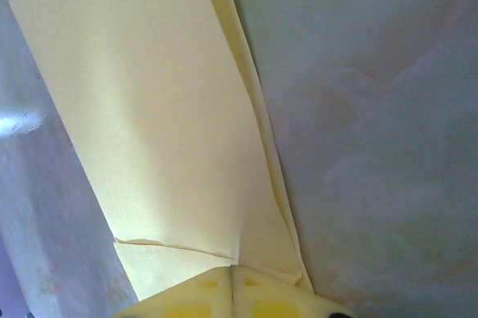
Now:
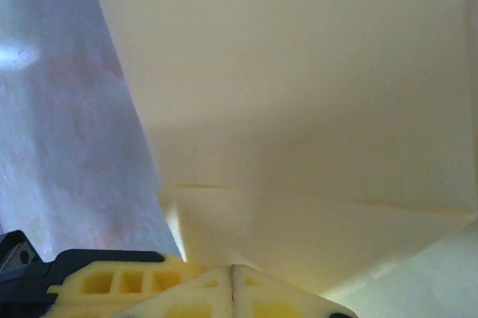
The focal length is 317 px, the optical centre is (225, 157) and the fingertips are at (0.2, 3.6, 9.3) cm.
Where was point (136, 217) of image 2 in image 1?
[109, 268]
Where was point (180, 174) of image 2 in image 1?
[128, 231]
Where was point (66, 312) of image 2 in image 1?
out of view
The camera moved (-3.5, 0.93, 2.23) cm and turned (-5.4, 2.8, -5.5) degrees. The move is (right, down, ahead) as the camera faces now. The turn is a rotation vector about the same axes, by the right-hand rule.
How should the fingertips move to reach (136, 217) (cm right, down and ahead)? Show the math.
Match in image 1: (109, 268)
Lens distortion: small
With the camera's turn undone = (109, 268) rotated by (5.4, -2.8, 5.5) degrees = (86, 225)
Parallax in x = 86 − 136 = -50 px
Pixels from centre = 86 − 225 = -139 px
Depth = (focal length × move right − pixels from centre × move ahead) / parallax = (317 × (-3.5) − (-139) × 2.23) / (-50) = (-1109.5 − (-309.97)) / (-50) = -799.53 / (-50) = 16.0 cm
Right of the camera = (x − centre x) × depth / focal length = (136 − 225) × 16.0 / 317 = -4.5 cm
Down from the camera = (y − centre y) × depth / focal length = (217 − 157) × 16.0 / 317 = 3.0 cm
From the fingertips = (right, down, depth) − fingertips = (-4.5, 3.0, 16.0) − (0.2, 3.6, 9.3) = (-4.7, -0.6, 6.7) cm
Between the fingers? no
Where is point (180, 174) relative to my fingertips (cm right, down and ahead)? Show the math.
Match in image 1: (128, 231)
Lens distortion: small
With the camera's turn undone = (128, 231) rotated by (5.4, -2.8, 5.5) degrees = (107, 191)
Parallax in x = 107 − 180 = -73 px
Pixels from centre = 107 − 225 = -118 px
Depth = (focal length × move right − pixels from centre × move ahead) / parallax = (317 × (-3.5) − (-118) × 2.23) / (-73) = (-1109.5 − (-263.14)) / (-73) = -846.36 / (-73) = 11.6 cm
Right of the camera = (x − centre x) × depth / focal length = (180 − 225) × 11.6 / 317 = -1.6 cm
Down from the camera = (y − centre y) × depth / focal length = (174 − 157) × 11.6 / 317 = 0.6 cm
From the fingertips = (right, down, depth) − fingertips = (-1.6, 0.6, 11.6) − (0.2, 3.6, 9.3) = (-1.8, -3.0, 2.3) cm
Between the fingers? no
